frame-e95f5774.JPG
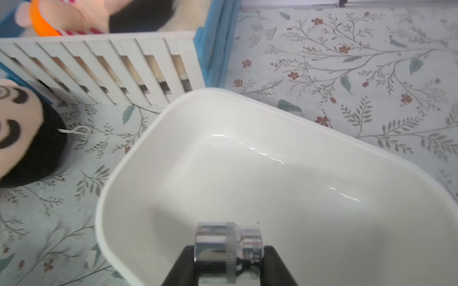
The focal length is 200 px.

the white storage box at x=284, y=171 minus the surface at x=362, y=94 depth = -4cm.
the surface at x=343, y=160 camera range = 18cm.
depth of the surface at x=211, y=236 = 8cm.
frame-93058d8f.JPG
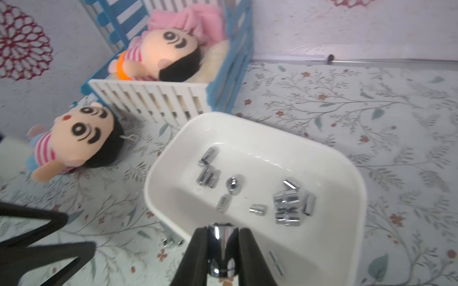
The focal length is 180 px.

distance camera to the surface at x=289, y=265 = 21cm.
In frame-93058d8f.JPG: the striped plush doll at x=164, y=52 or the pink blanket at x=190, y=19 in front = The striped plush doll.
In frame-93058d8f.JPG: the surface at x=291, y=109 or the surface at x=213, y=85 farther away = The surface at x=291, y=109.
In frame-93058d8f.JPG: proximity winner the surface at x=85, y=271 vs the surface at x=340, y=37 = The surface at x=85, y=271.
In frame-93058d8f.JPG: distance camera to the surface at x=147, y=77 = 34cm.
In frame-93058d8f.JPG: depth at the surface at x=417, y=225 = 22cm.
